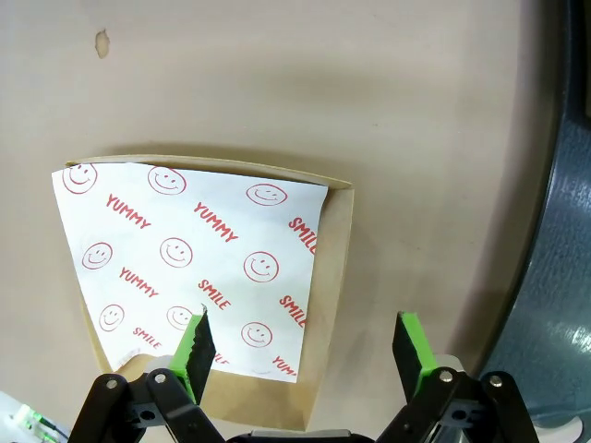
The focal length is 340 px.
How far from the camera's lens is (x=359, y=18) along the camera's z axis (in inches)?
4.97

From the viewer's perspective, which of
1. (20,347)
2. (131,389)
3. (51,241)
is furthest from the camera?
(20,347)

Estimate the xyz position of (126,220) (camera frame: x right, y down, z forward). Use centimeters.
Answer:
(-8.1, -0.4, 14.3)

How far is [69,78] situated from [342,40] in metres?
0.143

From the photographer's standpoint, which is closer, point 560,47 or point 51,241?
point 560,47

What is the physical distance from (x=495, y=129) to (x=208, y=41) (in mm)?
140

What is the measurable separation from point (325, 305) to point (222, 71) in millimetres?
123

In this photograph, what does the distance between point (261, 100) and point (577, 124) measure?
0.534ft

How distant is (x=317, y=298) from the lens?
0.167 meters

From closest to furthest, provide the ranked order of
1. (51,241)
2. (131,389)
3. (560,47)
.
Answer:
(131,389) < (560,47) < (51,241)

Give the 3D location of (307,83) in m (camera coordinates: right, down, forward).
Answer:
(0.004, -0.064, 0.138)

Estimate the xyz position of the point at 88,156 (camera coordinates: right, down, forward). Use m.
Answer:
(-0.113, -0.039, 0.152)

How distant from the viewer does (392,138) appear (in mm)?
143

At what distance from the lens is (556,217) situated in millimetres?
142

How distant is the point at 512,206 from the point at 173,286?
7.15 inches

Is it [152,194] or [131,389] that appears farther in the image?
[152,194]

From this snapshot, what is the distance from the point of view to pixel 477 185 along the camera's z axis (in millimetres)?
147

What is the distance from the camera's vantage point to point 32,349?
8.24 inches

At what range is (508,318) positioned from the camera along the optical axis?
16.2 cm

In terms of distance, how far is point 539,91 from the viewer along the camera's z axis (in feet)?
0.420

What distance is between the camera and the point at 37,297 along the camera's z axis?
187 millimetres

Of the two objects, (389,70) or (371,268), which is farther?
(371,268)

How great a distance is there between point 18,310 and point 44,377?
0.076m
